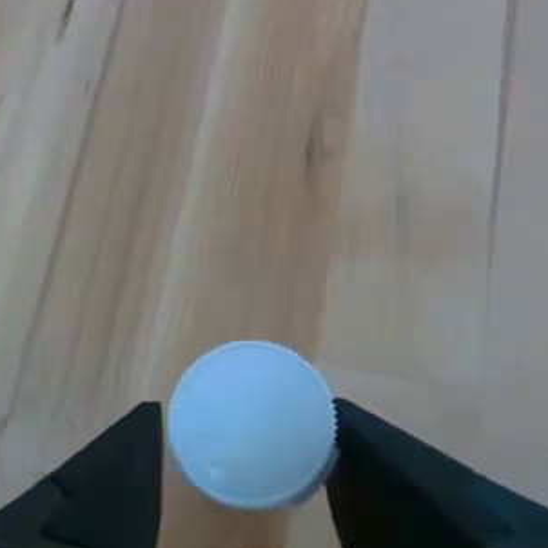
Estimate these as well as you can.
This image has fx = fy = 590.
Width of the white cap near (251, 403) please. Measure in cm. 2.7 cm
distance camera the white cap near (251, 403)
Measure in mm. 95 mm
